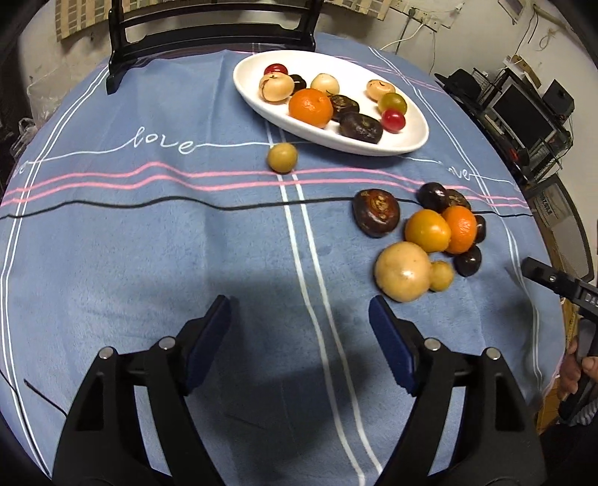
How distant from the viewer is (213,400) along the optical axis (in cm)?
10.4

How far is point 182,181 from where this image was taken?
16.2cm

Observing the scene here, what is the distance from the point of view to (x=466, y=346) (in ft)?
0.491

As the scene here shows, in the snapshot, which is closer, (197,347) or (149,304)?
(197,347)

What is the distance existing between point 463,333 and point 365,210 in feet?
0.484

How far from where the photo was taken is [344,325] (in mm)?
146

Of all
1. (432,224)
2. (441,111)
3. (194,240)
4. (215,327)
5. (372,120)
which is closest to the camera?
(215,327)

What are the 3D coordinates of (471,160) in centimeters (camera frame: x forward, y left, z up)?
(29.1, -29.3, 13.0)

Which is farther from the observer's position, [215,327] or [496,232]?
[496,232]

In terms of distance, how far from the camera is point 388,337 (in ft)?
0.287

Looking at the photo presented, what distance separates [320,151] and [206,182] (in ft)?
0.376

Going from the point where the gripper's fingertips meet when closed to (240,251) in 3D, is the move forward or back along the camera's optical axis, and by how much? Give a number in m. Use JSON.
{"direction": "forward", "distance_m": 0.023}

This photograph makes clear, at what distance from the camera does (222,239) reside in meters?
0.152

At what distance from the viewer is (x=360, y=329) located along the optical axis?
146 millimetres

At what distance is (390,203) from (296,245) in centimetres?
8.5

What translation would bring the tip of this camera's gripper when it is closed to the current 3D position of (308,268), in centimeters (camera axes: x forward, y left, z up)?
(3.0, -0.7, 1.3)

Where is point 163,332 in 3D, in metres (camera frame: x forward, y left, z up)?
(0.114, 0.082, -0.058)

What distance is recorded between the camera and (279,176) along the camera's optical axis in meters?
0.191

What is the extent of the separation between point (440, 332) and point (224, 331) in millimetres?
167

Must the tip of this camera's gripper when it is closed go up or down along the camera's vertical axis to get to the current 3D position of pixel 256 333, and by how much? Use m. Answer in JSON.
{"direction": "down", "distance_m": 0.024}

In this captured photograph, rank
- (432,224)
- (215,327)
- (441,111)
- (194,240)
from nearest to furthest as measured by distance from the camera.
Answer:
(215,327) < (194,240) < (432,224) < (441,111)

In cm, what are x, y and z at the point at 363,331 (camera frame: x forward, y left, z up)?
(14.6, -4.5, -6.5)

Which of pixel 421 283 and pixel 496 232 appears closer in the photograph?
pixel 421 283

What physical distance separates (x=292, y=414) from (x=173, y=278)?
11.3 cm

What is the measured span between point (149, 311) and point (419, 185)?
276 millimetres

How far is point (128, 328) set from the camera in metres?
0.107

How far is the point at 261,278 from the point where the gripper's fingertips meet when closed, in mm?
31
